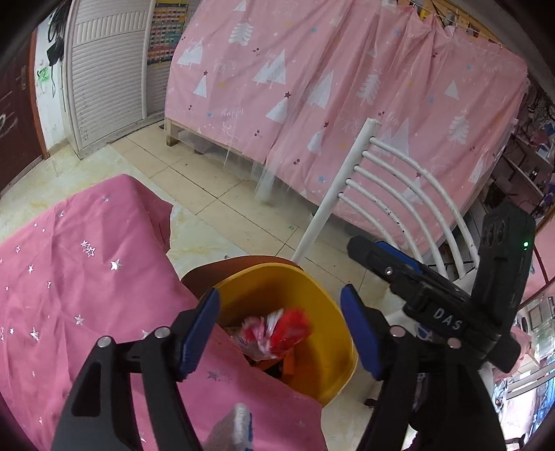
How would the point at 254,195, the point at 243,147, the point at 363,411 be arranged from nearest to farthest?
the point at 363,411
the point at 243,147
the point at 254,195

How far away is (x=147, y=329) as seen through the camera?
0.420 ft

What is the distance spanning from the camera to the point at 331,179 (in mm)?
1031

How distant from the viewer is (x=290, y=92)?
88.4cm

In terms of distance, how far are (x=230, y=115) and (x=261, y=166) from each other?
0.368 m

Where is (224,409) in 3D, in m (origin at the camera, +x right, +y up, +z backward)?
(-0.038, -0.121, -0.109)

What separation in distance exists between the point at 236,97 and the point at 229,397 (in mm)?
1284

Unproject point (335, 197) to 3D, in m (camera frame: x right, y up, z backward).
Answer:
(0.123, 0.085, -0.444)

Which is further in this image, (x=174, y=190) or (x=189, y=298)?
(x=174, y=190)

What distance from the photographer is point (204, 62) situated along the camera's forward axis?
3.016 feet

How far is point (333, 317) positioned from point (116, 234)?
31.0cm

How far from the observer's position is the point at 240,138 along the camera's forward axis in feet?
3.682

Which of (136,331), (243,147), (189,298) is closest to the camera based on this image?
(136,331)

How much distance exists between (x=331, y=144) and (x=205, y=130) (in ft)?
2.639

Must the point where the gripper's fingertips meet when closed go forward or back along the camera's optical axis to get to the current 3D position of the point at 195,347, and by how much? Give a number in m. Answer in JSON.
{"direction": "back", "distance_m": 0.055}

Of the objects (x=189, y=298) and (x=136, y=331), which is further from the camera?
(x=189, y=298)

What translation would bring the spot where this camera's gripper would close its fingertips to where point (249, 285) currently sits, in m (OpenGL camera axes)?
(-0.048, -0.045, -0.210)

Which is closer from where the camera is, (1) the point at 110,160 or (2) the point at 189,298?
(2) the point at 189,298

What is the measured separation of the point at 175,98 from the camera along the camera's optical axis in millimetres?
1123

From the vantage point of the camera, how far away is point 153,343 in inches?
2.54

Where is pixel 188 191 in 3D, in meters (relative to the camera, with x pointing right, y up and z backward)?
(-0.561, 0.279, -1.217)

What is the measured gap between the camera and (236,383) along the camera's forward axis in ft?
0.415

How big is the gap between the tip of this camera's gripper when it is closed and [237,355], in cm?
9.5

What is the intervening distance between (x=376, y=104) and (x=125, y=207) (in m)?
1.073

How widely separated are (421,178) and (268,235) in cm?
87.4

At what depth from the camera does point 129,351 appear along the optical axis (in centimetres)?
6.3

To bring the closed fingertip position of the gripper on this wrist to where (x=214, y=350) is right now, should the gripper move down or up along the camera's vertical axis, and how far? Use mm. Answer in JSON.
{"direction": "down", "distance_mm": 52}
